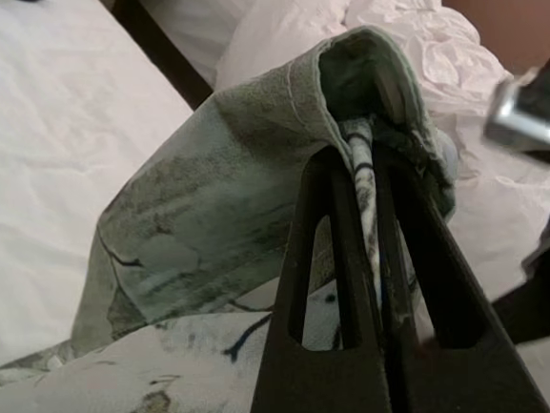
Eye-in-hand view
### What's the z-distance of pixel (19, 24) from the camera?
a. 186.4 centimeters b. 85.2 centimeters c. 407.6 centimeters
b

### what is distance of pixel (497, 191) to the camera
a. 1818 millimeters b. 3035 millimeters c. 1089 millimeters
c

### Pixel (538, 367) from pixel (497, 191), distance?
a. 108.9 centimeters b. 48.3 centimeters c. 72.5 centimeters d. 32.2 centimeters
d

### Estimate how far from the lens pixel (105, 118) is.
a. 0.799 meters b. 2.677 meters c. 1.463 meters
a

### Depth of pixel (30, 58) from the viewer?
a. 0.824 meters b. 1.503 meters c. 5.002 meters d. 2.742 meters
a

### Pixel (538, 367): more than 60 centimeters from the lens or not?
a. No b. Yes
b

